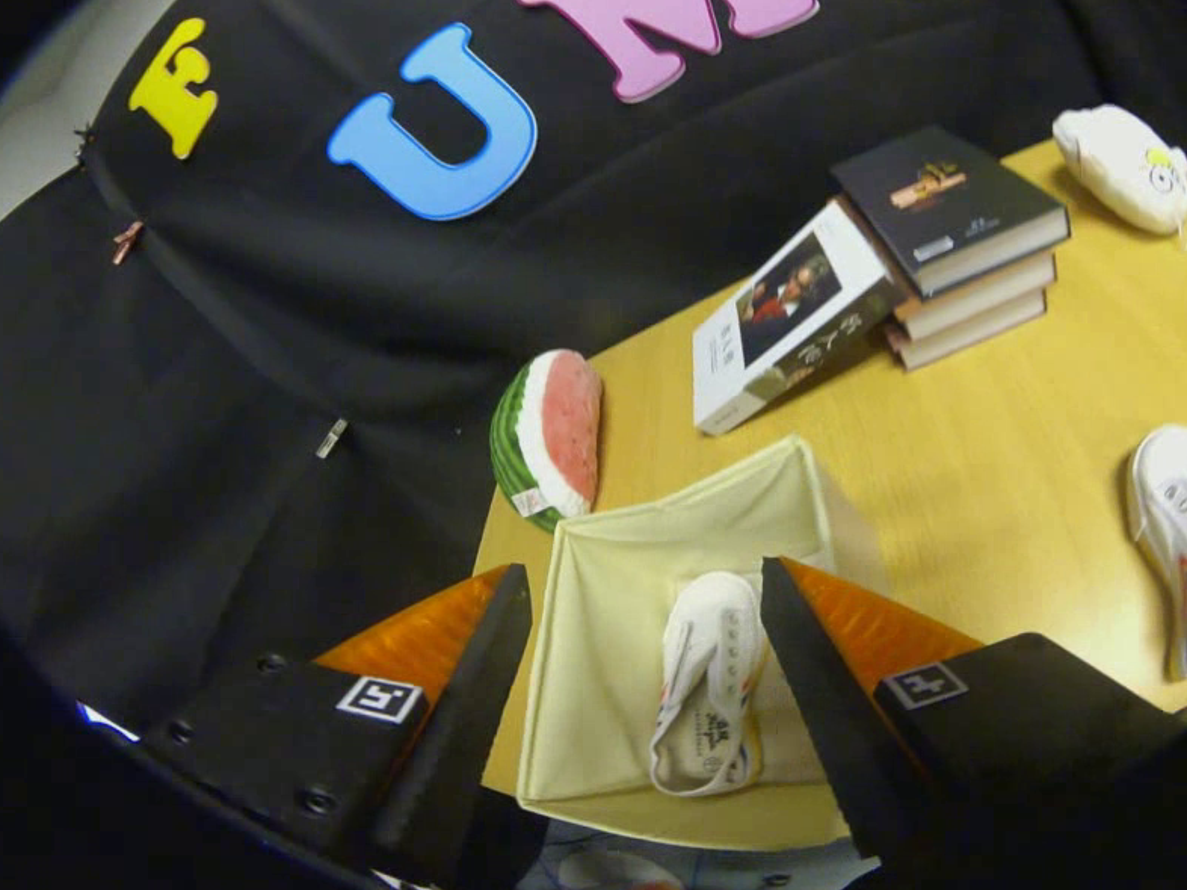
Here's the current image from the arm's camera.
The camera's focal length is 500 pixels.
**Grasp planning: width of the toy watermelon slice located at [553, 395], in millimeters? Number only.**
133

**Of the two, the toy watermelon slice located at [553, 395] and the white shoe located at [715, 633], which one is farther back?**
toy watermelon slice

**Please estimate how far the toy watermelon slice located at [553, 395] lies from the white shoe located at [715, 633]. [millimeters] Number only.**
381

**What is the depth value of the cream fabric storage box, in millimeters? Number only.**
286

